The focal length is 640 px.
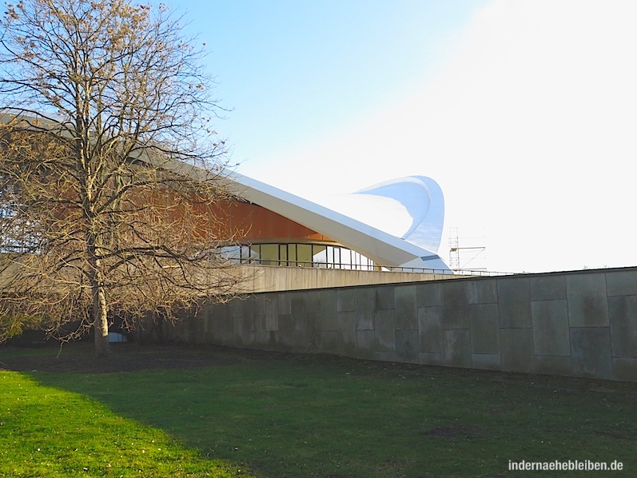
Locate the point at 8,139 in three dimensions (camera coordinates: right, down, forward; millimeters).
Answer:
(-6319, -2027, 12957)

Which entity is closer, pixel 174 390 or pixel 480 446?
pixel 480 446

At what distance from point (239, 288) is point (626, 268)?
10.9 m

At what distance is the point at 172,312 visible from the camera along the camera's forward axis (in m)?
18.9

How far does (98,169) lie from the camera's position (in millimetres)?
13310

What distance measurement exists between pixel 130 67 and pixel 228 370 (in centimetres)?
669

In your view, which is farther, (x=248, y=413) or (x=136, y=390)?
(x=136, y=390)

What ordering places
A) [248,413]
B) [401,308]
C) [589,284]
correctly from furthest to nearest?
[401,308] → [589,284] → [248,413]

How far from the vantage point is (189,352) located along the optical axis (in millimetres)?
16622

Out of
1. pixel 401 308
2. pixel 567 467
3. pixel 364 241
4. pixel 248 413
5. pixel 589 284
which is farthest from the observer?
pixel 364 241

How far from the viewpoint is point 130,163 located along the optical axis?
14.6 m

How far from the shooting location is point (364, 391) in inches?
369

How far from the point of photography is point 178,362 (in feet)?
46.0

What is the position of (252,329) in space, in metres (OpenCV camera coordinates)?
(-1.68, 2.32, 16.29)

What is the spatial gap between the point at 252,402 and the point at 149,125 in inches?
284

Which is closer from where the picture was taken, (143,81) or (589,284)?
(589,284)

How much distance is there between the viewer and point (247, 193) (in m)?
29.8

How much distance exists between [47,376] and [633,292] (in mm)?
9973

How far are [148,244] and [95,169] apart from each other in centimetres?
202

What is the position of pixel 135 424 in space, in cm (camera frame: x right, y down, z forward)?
(-203, 206, 705)

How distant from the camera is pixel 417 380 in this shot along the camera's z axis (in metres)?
10.3

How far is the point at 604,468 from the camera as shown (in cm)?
508

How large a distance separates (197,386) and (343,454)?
5027 mm
